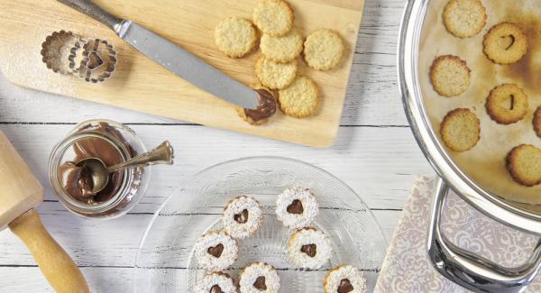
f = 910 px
Query: is the metal spoon in jar at (x=133, y=162) further away than 60 cm from cam
Reply YES or NO.
Result: YES.
Query: How far would I have to move to get from the glass jar of chocolate spread at (x=110, y=154) to the metal spoon in jar at (x=133, y=162) in a straight line (centimetres)?
Result: 3.2 cm or so.
Query: Using depth, how far is the powdered sugar cookie at (x=215, y=251) from pixel (x=388, y=104) (centimetres)?
Result: Roughly 20.0 cm in a straight line.
Query: What is the true 3D distance from pixel (x=242, y=163) to pixel (x=371, y=32) (centimetres)?
Result: Best guess: 16.3 cm.
Query: In this picture, how far from the camera is pixel (x=371, y=32) (centimetres)?
Result: Depth: 80.2 cm.
Query: Report the depth value at the powdered sugar cookie at (x=215, y=251). (Unit: centimetres)
Result: 79.4 cm or so.
